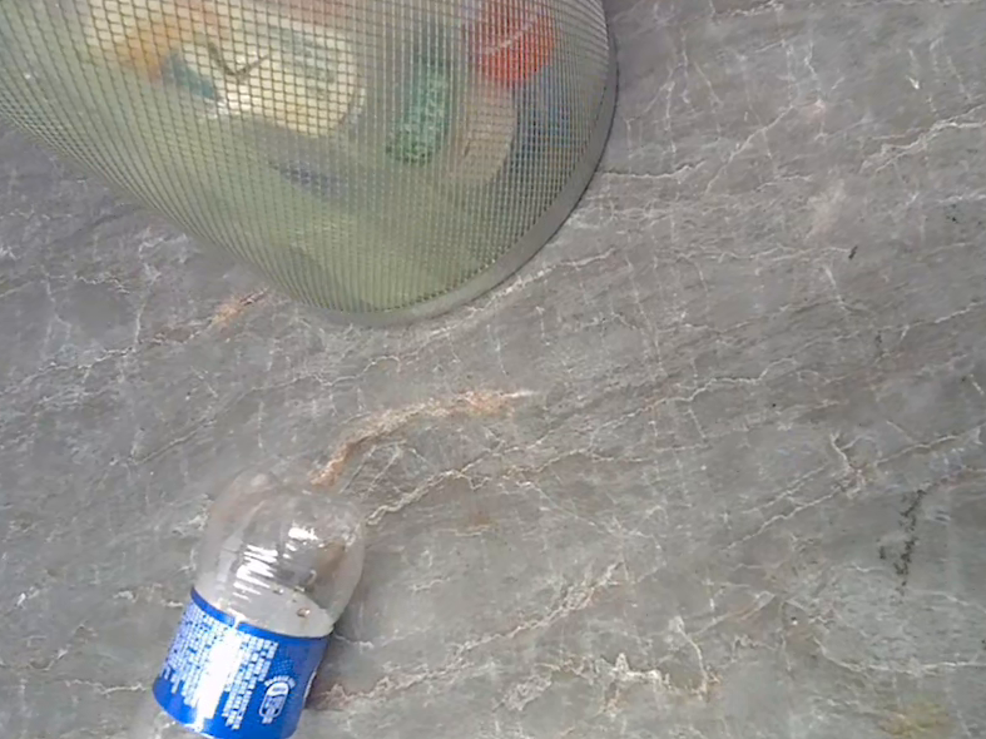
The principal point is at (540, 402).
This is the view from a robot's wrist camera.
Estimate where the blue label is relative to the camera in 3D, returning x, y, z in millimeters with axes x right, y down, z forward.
(-122, 100, 316)
